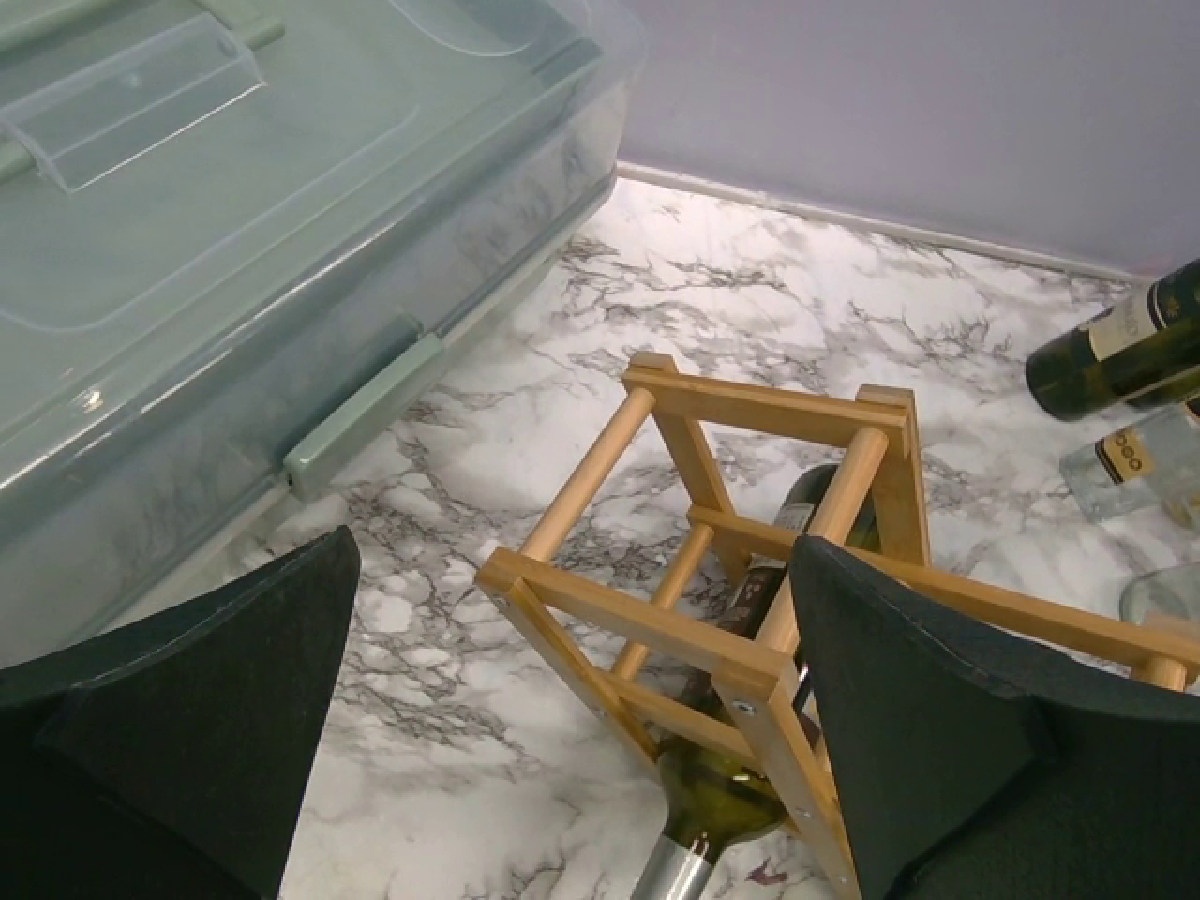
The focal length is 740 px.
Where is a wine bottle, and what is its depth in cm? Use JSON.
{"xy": [1148, 464], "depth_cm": 55.6}
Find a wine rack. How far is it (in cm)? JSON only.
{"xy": [756, 679], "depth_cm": 21.8}
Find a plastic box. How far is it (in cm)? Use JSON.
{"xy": [272, 205], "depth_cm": 24.8}
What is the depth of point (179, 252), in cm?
23.2
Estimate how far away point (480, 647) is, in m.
0.429
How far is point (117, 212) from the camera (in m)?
0.231
